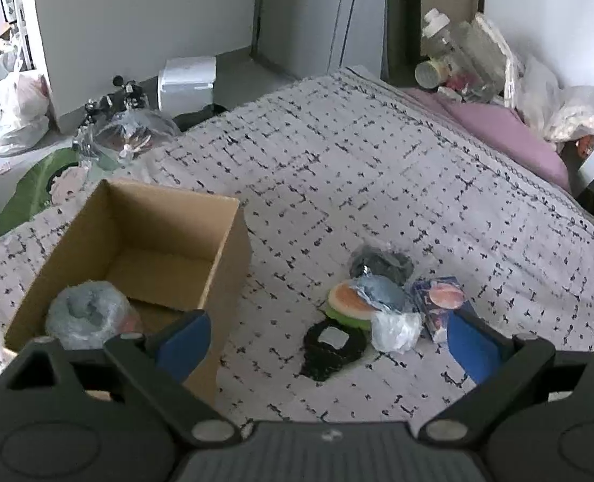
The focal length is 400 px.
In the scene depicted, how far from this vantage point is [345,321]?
1.156ft

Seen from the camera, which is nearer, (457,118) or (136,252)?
(136,252)

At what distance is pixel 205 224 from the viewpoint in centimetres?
37.0

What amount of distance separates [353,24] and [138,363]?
1355mm

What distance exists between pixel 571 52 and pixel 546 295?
0.736m

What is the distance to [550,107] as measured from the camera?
64.9 centimetres

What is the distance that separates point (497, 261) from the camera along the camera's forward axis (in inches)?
16.88

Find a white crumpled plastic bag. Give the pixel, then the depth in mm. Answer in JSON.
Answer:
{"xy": [396, 329], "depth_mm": 324}

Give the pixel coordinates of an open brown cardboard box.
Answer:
(207, 269)

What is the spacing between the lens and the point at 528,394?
71mm

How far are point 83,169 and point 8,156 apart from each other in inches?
14.22

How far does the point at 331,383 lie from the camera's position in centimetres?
32.6

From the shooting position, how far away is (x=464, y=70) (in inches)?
29.39

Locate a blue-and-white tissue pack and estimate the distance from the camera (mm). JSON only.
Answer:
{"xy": [439, 299], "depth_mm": 369}

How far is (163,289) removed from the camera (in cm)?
38.0

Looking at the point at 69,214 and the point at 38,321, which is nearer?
the point at 38,321

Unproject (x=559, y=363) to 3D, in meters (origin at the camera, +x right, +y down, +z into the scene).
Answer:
(0.061, 0.030, 0.077)

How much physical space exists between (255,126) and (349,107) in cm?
15.8

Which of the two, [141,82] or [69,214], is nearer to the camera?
[69,214]

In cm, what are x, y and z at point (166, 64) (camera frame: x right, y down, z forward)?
(-48.6, -63.0, 129.3)

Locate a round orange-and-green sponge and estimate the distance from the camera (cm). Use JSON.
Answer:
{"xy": [347, 304], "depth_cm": 35.3}
